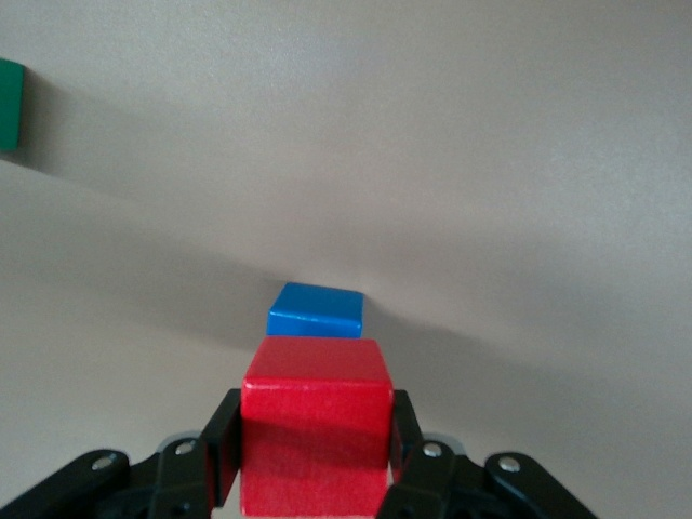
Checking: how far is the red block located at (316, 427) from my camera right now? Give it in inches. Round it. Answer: 5 in
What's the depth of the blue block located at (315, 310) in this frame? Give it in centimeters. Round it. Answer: 23 cm
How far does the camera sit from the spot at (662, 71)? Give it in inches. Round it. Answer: 9 in
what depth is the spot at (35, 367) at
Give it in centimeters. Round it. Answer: 29 cm
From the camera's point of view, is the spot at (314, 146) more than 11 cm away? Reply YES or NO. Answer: YES
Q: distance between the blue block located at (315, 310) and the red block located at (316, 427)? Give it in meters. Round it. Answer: 0.09 m
